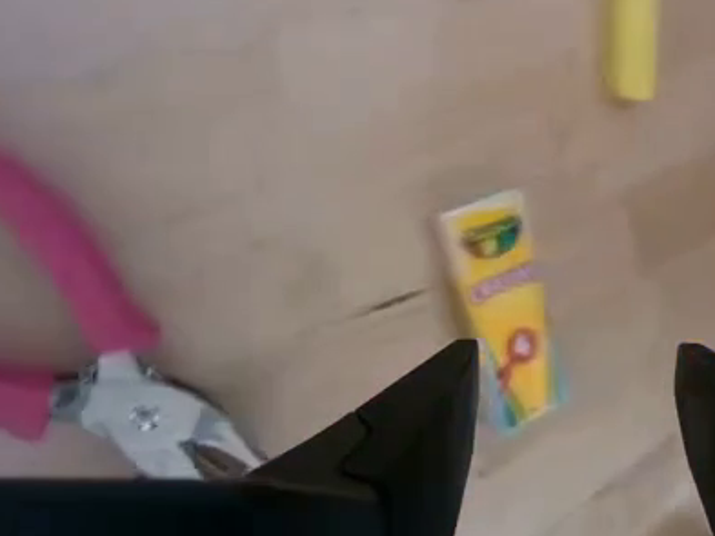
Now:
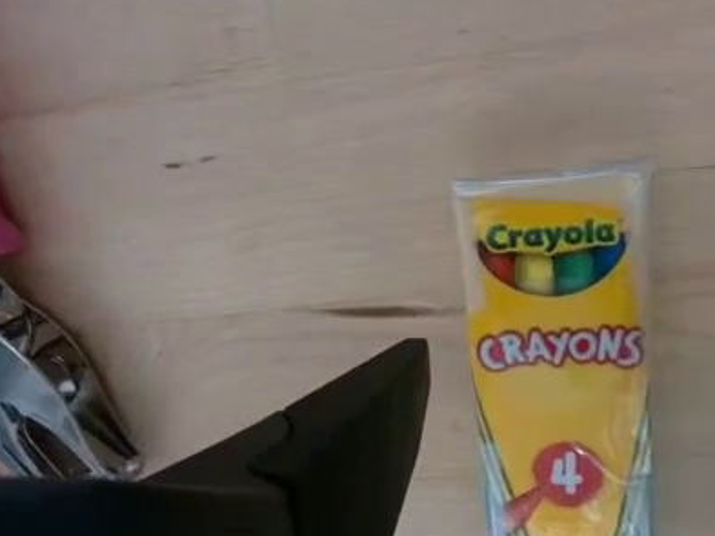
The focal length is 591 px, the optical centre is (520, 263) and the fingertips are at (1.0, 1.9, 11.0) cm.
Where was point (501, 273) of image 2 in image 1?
[473, 251]
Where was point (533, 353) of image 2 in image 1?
[494, 288]
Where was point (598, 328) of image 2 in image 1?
[519, 266]
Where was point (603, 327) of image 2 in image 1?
[520, 265]
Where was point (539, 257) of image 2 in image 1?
[490, 238]
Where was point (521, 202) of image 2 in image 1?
[475, 213]
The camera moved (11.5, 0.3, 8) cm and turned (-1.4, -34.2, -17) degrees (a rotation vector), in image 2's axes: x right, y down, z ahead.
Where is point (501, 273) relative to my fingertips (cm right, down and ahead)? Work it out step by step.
In image 1: (473, 251)
Lens distortion: small
Corrected for the turn = (473, 251) rotated by (1.4, 34.2, 17) degrees = (860, 277)
Parallax in x = 860 − 501 = 359 px
Pixels from centre = 860 − 520 = 340 px
Depth = (focal length × move right − pixels from centre × move ahead) ÷ parallax = (591 × 11.5 − 340 × 8) ÷ 359 = (6796.5 − 2720) ÷ 359 = 4076.5 ÷ 359 = 11.4 cm
Right of the camera = (x − centre x) × depth ÷ focal length = (501 − 520) × 11.4 ÷ 591 = -0.4 cm
Down from the camera = (y − centre y) × depth ÷ focal length = (273 − 263) × 11.4 ÷ 591 = 0.2 cm
Offset = (right, down, depth) − fingertips = (-0.4, 0.2, 11.4) − (1.0, 1.9, 11.0) = (-1.4, -1.7, 0.4) cm
Is that point where the fingertips would close? maybe
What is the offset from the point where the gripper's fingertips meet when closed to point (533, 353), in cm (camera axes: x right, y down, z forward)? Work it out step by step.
In image 1: (494, 288)
Lens distortion: small
Corrected for the turn = (494, 288) rotated by (1.4, 34.2, 17) degrees = (873, 326)
Parallax in x = 873 − 533 = 340 px
Pixels from centre = 873 − 520 = 353 px
Depth = (focal length × move right − pixels from centre × move ahead) ÷ parallax = (591 × 11.5 − 353 × 8) ÷ 340 = (6796.5 − 2824) ÷ 340 = 3972.5 ÷ 340 = 11.7 cm
Right of the camera = (x − centre x) × depth ÷ focal length = (533 − 520) × 11.7 ÷ 591 = 0.3 cm
Down from the camera = (y − centre y) × depth ÷ focal length = (353 − 263) × 11.7 ÷ 591 = 1.8 cm
Offset = (right, down, depth) − fingertips = (0.3, 1.8, 11.7) − (1.0, 1.9, 11.0) = (-0.7, -0.1, 0.7) cm
Is that point where the fingertips would close? maybe
